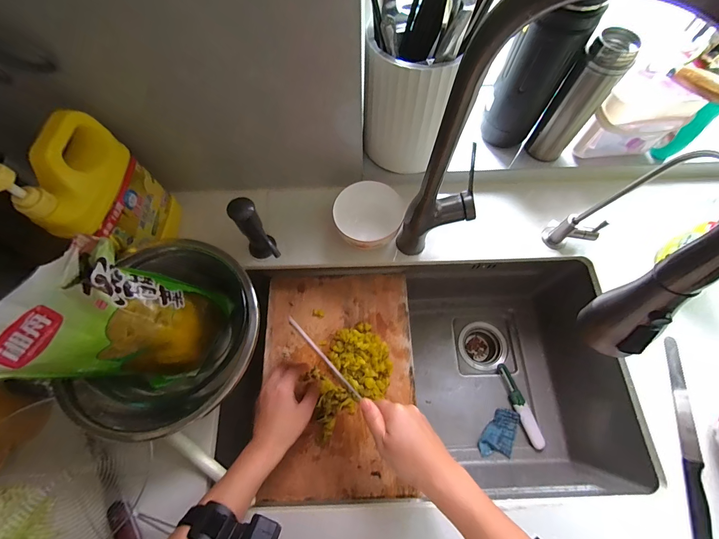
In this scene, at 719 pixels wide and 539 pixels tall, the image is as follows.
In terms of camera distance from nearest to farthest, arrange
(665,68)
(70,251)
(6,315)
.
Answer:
1. (6,315)
2. (70,251)
3. (665,68)

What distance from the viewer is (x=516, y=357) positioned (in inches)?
26.82

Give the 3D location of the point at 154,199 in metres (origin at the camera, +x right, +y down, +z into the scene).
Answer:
(-0.316, -0.108, 0.485)

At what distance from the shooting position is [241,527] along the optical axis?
34.5cm

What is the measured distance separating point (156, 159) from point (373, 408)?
0.52 m

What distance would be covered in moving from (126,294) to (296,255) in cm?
24.5

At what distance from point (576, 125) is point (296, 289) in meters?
0.53

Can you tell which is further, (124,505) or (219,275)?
(219,275)

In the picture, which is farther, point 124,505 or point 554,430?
point 554,430

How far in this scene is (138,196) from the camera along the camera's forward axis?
1.496 ft

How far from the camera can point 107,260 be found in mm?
346

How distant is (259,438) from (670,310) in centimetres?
43.7

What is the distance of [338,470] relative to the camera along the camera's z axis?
467 mm

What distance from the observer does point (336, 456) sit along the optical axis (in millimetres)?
476

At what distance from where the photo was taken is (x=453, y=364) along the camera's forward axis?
0.68 meters

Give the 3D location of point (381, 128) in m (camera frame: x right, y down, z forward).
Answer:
(0.034, -0.218, 0.488)

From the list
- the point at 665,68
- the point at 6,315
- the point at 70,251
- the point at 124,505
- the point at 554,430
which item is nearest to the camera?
the point at 6,315

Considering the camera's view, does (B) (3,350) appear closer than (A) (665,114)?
Yes

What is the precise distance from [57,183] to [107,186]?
1.94 inches

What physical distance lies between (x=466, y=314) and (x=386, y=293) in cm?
25.1

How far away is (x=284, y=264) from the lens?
0.53 meters

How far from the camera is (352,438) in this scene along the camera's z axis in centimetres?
48.2

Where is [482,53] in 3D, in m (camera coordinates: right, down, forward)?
(0.091, -0.159, 0.232)
